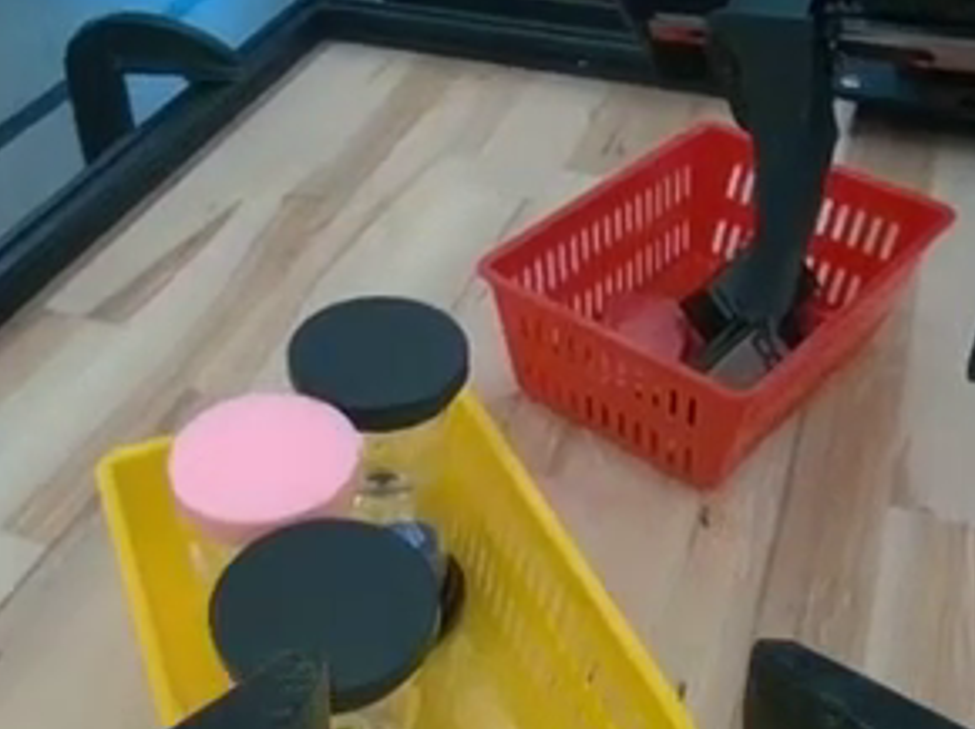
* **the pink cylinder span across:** 44 millimeters.
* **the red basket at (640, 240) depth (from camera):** 451 millimeters.
